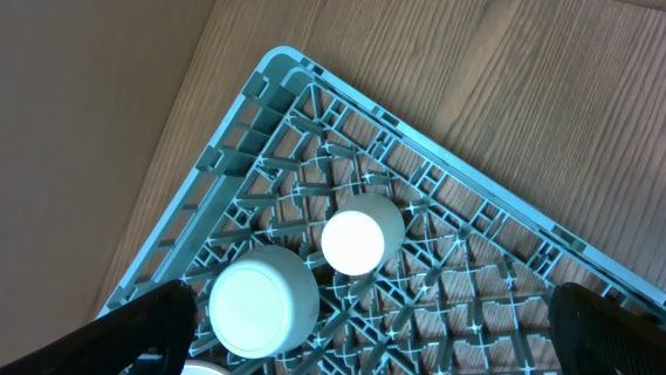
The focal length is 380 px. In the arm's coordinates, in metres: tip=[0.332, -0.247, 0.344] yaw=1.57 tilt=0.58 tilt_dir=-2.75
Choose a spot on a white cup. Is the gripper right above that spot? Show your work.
White cup: pixel (365, 229)
Spot straight below the gripper: (446, 223)
Offset right in the image ≈ -0.063 m
Offset up in the image ≈ 0.000 m
Image right, in the arm's axes = (cos(yaw), sin(yaw)) = (cos(1.57), sin(1.57)) = (0.001, 1.000)
Image up, in the arm's axes = (-sin(yaw), cos(yaw)) = (-1.000, 0.001)
Move = offset right · image right + offset up · image up = -0.063 · (0.001, 1.000) + 0.000 · (-1.000, 0.001) = (0.000, -0.063) m
Goal = tip + move = (0.332, -0.247) + (0.000, -0.063) = (0.332, -0.310) m
Length of the move = √(0.000² + (-0.063)²) = 0.063 m
Lined up (within 0.02 m)? 0.063 ≥ 0.02, so no
